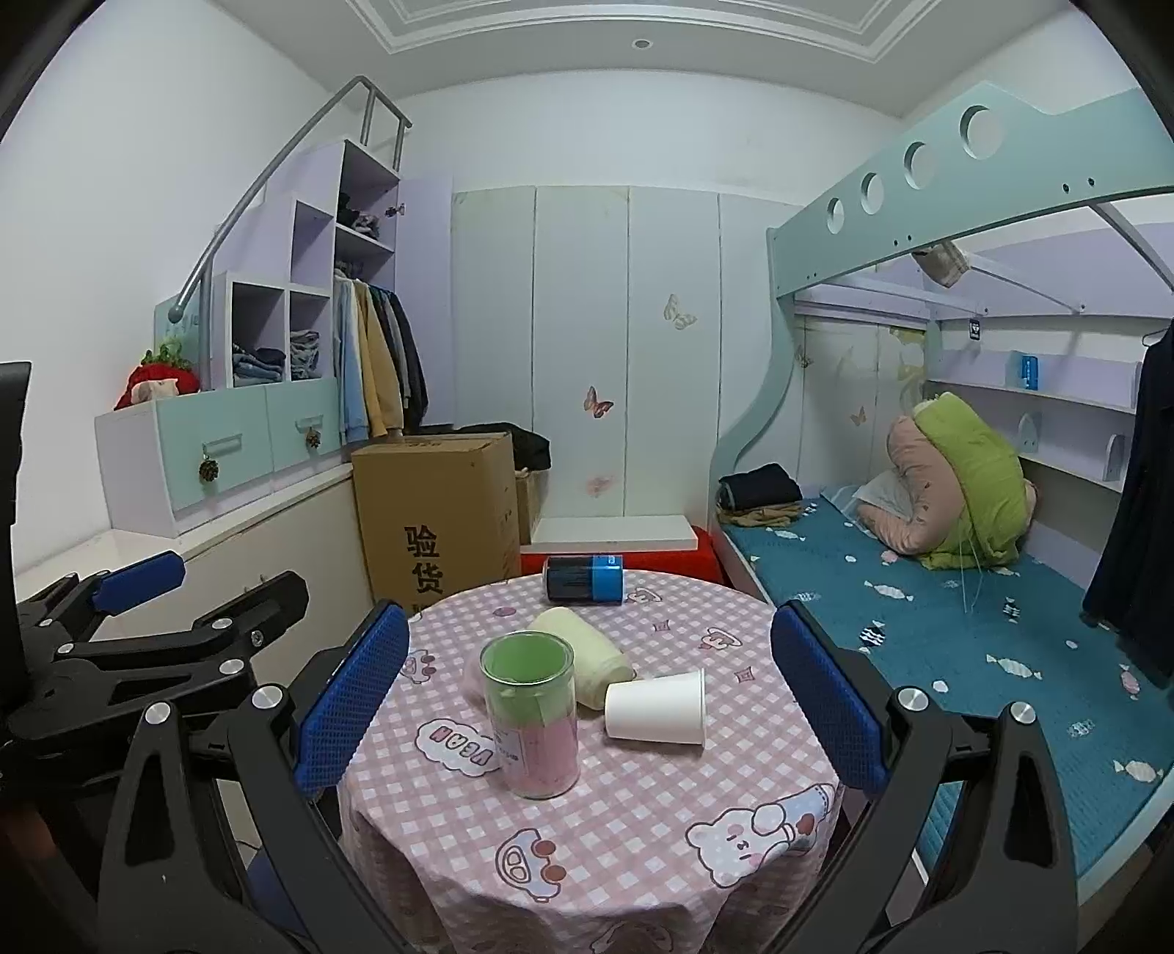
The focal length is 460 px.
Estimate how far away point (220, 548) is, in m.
0.693
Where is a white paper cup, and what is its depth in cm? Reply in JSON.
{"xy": [655, 707], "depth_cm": 34.1}
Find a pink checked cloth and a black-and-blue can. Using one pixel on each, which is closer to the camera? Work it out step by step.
Pink checked cloth: at (632, 829), depth ≈ 26.7 cm
Black-and-blue can: at (582, 578), depth ≈ 61.3 cm
Comparison: 26.7 < 61.3
Answer: pink checked cloth
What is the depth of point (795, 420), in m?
1.839
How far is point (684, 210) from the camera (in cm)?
166.3
